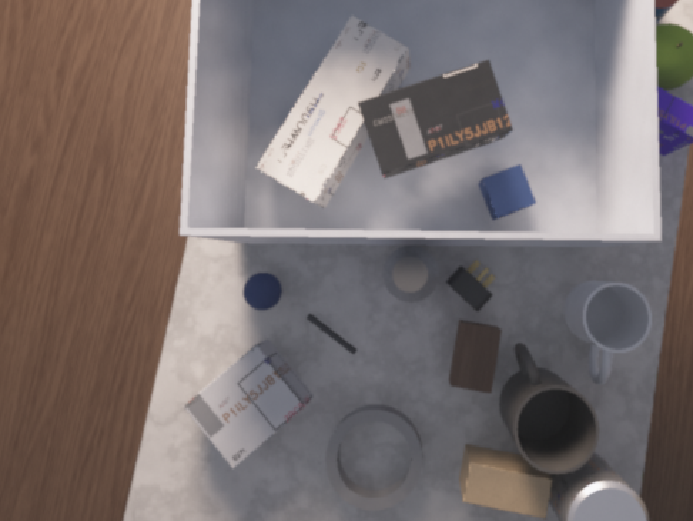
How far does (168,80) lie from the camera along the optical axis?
1417mm

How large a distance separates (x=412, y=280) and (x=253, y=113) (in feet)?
0.980

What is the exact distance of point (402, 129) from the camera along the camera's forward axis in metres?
0.557

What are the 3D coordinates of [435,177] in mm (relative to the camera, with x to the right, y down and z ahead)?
(98, -91, 683)

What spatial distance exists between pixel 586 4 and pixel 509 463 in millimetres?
505

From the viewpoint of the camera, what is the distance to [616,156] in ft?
1.936

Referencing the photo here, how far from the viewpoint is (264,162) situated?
25.03 inches

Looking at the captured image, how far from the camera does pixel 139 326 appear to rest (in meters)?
1.417

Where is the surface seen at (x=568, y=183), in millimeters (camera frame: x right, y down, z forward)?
(244, -84, 665)

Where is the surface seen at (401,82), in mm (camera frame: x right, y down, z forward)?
(60, -199, 685)

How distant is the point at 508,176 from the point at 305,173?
0.679ft

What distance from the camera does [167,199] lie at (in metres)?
1.414

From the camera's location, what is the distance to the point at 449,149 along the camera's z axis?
0.555 m

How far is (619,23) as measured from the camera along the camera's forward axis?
0.573 m

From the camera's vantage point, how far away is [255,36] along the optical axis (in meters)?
0.708
